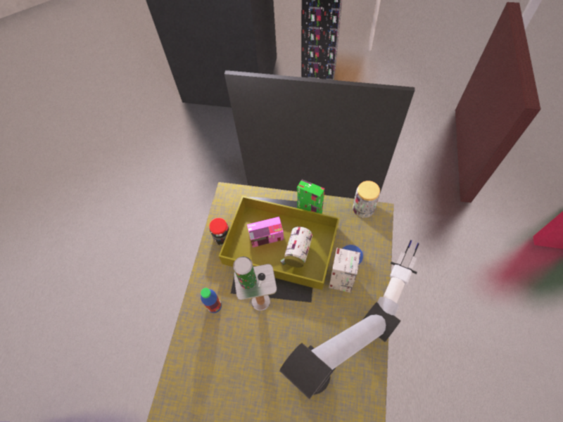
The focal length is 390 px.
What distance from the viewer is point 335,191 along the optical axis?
2159 mm

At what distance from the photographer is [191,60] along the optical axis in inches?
94.31

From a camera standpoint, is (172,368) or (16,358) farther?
(16,358)

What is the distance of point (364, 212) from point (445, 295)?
2.800ft

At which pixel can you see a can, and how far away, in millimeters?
(245, 272), 1063 millimeters

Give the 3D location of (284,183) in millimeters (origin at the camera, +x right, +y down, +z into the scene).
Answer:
(18, -155, 2173)

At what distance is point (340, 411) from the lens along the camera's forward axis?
3.922 ft

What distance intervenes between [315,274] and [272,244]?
0.199 metres

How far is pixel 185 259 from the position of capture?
7.056 ft

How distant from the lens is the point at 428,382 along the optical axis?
5.898 feet

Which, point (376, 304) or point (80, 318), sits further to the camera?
point (80, 318)

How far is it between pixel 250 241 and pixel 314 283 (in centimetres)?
30.2

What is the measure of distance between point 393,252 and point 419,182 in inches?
19.80

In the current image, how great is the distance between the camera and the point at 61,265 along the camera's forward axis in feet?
7.102

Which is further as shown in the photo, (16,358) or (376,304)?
(16,358)

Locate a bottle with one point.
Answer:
[210,300]

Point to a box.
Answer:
(310, 197)

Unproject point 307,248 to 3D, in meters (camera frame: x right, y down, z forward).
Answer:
(0.094, 0.133, 1.384)

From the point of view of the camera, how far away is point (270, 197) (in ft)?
5.193

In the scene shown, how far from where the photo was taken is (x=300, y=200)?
4.782 feet
